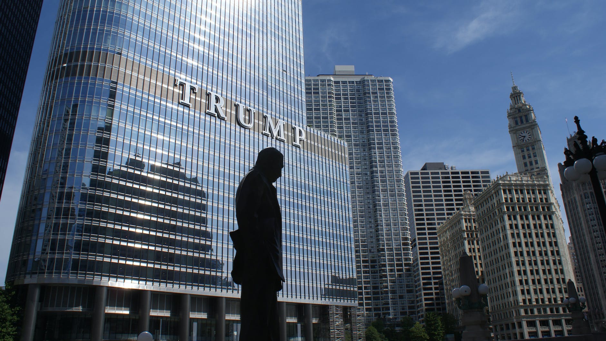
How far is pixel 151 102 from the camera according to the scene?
65.4 meters

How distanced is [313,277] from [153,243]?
29207mm

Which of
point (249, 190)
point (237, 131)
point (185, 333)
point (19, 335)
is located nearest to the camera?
point (249, 190)

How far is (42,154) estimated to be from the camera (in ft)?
189

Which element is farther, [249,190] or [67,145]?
[67,145]

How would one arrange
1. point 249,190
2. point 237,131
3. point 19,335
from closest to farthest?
point 249,190 < point 19,335 < point 237,131

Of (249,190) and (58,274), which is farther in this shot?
(58,274)

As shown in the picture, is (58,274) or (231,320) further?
(231,320)

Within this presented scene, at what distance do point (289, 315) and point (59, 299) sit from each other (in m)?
34.9

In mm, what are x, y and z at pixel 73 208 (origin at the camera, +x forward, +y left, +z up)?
(53969, 28152, -4715)

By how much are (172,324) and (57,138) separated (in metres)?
29.0

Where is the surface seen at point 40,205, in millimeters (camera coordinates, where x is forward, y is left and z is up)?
(54438, 32553, -4396)

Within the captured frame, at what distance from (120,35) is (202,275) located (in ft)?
123

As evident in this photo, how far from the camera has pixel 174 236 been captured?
61.7 metres

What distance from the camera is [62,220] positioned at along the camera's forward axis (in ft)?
175

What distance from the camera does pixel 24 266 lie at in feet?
170

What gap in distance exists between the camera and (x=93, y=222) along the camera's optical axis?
178ft

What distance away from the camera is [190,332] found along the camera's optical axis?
60.6m

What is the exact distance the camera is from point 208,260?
64125 mm

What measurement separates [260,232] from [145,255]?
52.4m

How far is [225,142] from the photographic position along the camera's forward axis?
73375 millimetres

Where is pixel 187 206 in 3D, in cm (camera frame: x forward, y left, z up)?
(6438, 1690, -529)

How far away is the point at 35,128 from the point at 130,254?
76.6ft
